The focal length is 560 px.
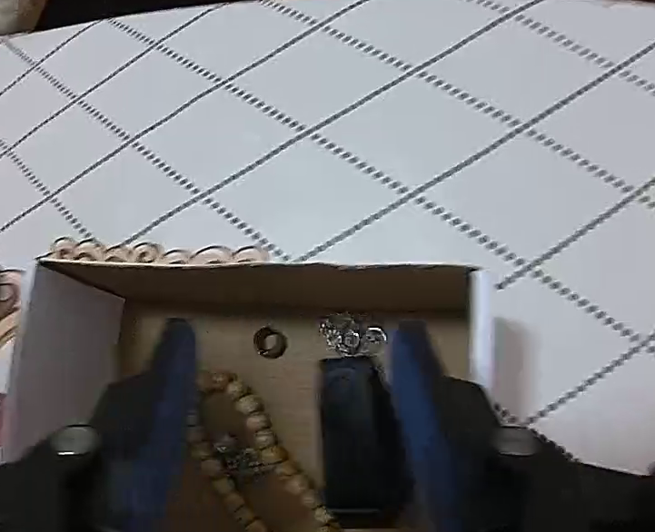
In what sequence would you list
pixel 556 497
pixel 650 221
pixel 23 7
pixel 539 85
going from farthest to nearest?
pixel 23 7 > pixel 539 85 > pixel 650 221 > pixel 556 497

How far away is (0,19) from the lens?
40.9cm

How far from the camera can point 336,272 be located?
0.588 feet

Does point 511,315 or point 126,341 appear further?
point 126,341

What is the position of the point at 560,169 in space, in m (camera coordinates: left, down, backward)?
(-0.104, -0.040, -0.231)

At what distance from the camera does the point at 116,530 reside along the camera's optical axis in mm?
70

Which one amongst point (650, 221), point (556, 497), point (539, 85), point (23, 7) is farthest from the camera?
point (23, 7)

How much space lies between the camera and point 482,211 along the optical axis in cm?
23.6

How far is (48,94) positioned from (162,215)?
0.449 feet

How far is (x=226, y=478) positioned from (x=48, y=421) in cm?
7.9

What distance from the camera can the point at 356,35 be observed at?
0.274 metres

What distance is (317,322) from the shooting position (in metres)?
0.236

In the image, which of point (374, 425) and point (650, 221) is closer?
point (374, 425)

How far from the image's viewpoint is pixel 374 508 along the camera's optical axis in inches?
6.90

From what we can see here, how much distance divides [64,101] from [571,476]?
1.119 feet

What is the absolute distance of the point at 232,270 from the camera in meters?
0.186

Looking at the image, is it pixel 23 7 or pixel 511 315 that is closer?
pixel 511 315

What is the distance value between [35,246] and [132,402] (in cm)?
23.8

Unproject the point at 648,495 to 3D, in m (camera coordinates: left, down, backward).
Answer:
(-0.050, 0.038, -0.073)

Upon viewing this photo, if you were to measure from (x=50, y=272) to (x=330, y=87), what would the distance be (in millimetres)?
160

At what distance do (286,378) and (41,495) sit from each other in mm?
171

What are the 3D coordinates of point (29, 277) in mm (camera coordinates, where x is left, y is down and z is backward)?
(118, 7, -202)

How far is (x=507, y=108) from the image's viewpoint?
244 millimetres
